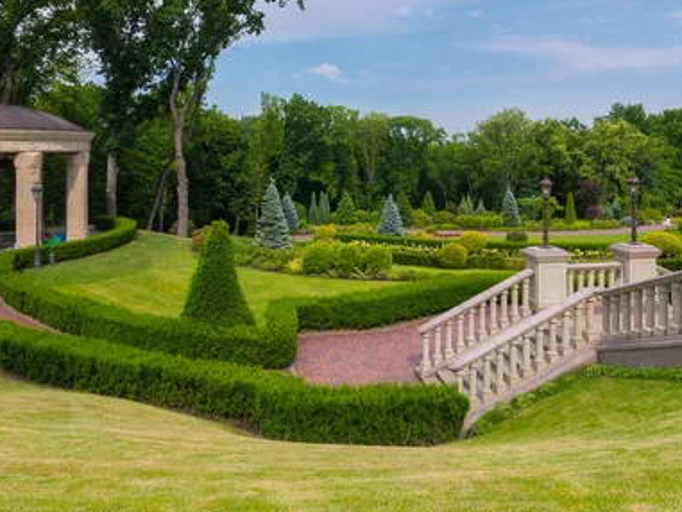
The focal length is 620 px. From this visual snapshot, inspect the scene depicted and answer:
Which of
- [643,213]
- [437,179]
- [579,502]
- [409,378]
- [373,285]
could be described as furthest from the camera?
[437,179]

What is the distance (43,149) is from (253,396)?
20902 millimetres

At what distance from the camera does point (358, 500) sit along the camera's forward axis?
4.03m

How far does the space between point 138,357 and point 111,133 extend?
29104 mm

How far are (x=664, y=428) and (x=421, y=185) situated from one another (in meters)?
63.9

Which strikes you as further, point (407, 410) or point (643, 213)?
point (643, 213)

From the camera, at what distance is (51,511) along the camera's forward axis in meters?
4.00

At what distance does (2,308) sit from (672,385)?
1781 centimetres

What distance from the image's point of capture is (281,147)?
187 ft

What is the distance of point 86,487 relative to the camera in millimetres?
4571

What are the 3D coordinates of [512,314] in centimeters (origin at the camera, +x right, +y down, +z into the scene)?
(332, 111, 1187)

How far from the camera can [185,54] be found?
116ft

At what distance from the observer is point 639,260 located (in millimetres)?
10085

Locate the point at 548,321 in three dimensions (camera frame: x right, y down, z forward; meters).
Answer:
(3.17, 0.99, 9.37)

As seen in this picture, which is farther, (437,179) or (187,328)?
(437,179)

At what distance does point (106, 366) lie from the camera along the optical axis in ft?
37.9

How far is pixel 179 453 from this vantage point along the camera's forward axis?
20.2 ft

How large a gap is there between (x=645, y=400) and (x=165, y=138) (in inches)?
1743

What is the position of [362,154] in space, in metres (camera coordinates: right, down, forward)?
(2.29, -10.50, 64.07)

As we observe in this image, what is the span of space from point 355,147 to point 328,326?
49048 mm

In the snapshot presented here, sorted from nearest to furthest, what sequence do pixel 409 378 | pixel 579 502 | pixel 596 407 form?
pixel 579 502 → pixel 596 407 → pixel 409 378

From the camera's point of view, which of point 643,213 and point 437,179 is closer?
point 643,213

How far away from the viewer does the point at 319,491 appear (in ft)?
14.1
